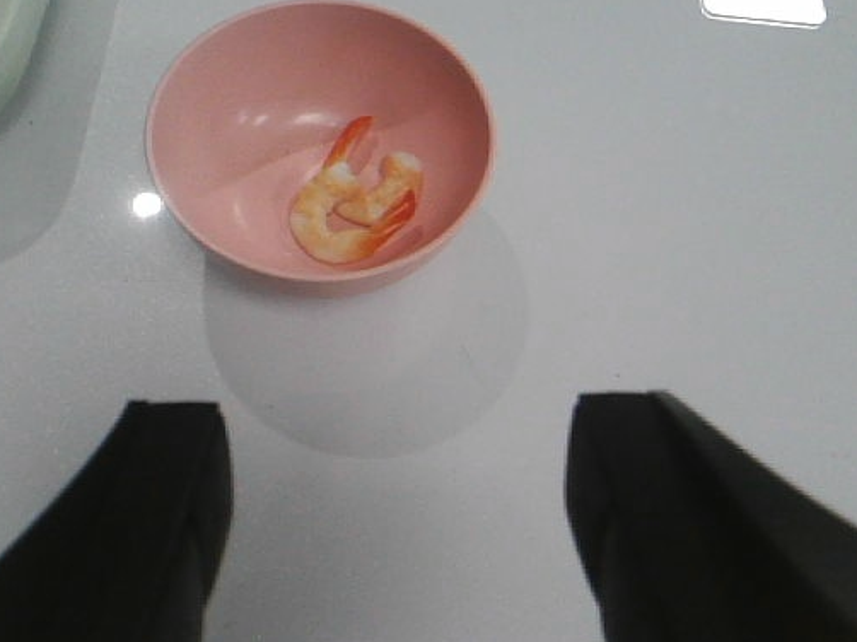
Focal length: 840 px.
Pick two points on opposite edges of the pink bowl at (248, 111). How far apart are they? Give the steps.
Physical size ≈ 13.1 cm
Edge pixels: (159, 87), (479, 194)
Size in the image = sqrt((479 - 159)^2 + (194 - 87)^2) = 337 px
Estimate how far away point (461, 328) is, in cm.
34.7
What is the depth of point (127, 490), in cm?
9.3
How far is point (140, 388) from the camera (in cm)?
32.8
